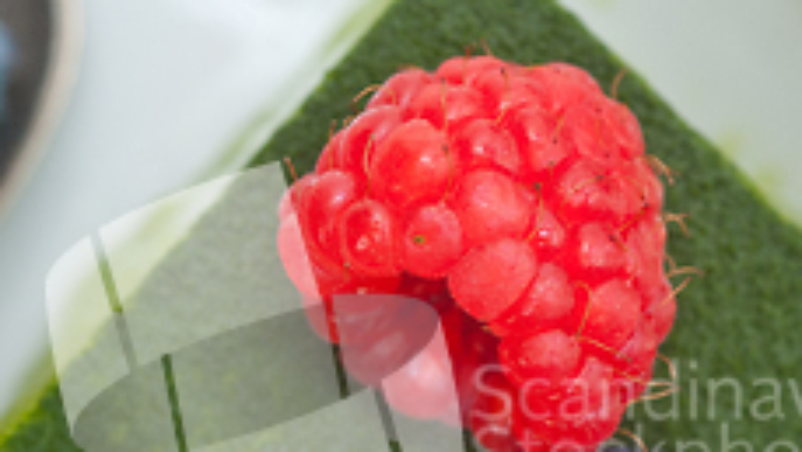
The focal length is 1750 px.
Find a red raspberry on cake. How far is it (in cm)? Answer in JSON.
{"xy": [499, 243], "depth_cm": 8.7}
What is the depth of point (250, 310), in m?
0.103
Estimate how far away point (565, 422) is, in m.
0.092
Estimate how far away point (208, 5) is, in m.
0.119
